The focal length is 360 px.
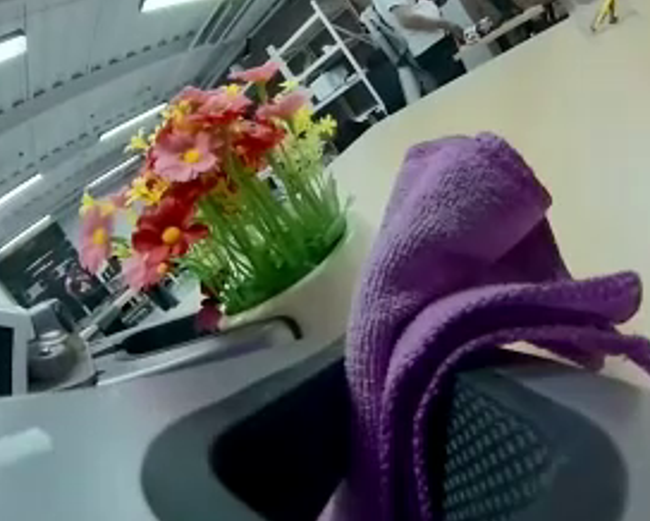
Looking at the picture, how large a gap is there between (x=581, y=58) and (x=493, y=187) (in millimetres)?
526

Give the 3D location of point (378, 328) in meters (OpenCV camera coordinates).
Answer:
(0.013, 0.017, 0.093)

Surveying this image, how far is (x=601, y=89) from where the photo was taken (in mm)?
296

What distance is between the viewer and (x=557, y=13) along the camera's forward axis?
7.539 ft

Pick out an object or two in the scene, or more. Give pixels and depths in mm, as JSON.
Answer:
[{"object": "purple cloth", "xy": [457, 261], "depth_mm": 92}]

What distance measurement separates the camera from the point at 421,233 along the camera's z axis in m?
0.09

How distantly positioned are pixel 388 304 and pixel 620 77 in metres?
0.41

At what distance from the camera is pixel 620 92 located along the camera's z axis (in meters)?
0.26

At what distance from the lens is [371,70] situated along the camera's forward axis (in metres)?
3.62

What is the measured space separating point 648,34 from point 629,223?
1.227 feet

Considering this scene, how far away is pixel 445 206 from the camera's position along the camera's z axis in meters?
0.09

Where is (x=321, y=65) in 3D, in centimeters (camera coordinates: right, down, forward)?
(-11.0, -239.1, 408.1)

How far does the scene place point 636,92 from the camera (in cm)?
24.2

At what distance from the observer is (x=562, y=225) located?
0.22m

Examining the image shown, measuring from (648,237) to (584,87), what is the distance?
0.29 meters
